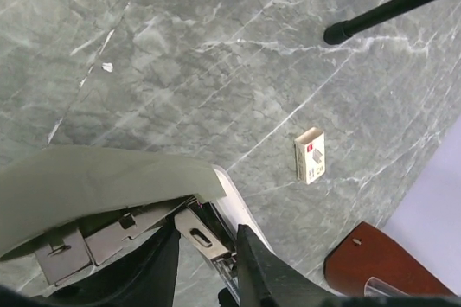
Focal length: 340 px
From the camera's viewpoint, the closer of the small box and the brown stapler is the small box.
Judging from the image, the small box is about 0.058m long.
